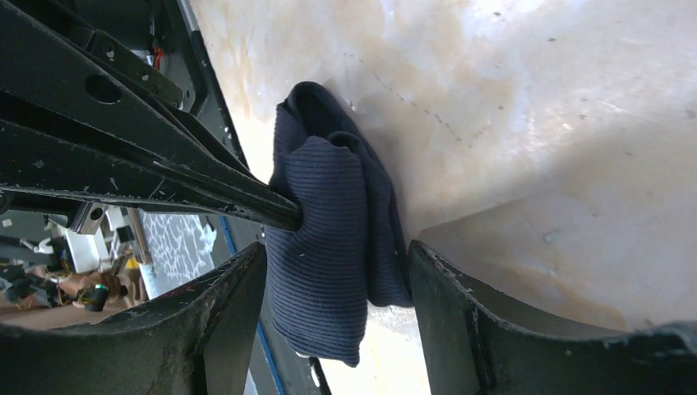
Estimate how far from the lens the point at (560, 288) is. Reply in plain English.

Roughly 109 mm from the viewpoint.

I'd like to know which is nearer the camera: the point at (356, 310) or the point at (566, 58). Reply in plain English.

The point at (566, 58).

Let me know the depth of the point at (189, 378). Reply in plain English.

Somewhere near 73 mm.

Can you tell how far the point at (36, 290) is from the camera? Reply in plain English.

The point at (36, 290) sits about 875 mm away.

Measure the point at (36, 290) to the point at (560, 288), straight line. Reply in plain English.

~1157 mm

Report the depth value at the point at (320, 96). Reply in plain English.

Somewhere near 165 mm.

